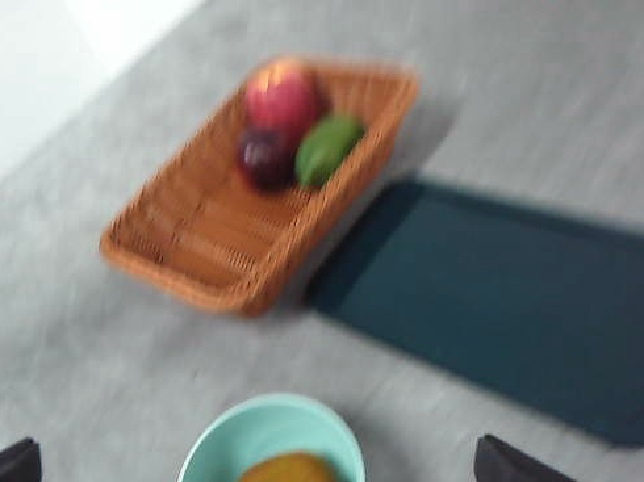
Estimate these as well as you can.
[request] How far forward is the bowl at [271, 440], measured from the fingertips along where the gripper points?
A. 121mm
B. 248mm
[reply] B. 248mm
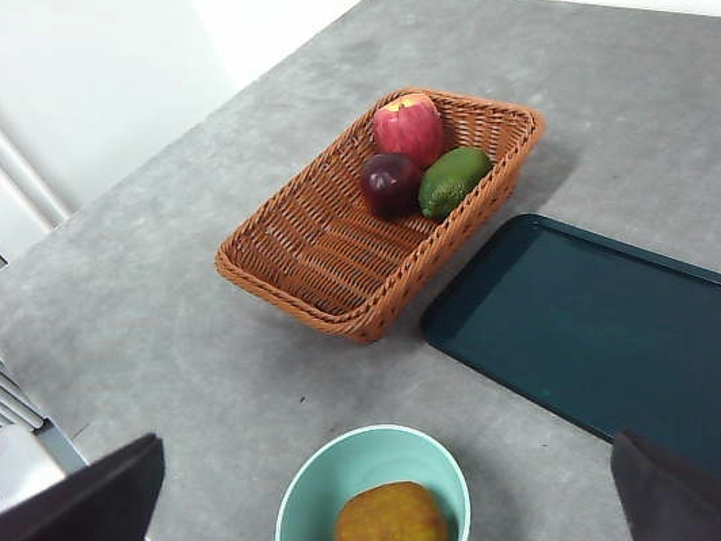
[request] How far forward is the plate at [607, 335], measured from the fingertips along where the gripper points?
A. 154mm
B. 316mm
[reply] B. 316mm
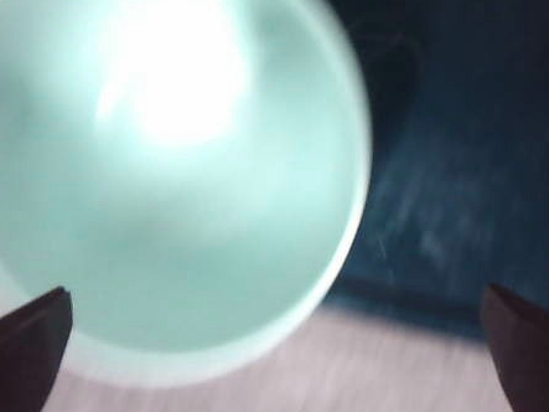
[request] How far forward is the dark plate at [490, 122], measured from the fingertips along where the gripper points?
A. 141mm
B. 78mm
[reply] B. 78mm
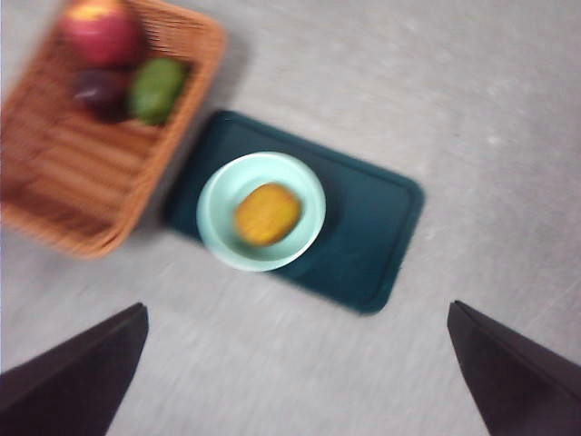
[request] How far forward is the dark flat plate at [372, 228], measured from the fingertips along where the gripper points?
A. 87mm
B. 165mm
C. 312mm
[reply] C. 312mm
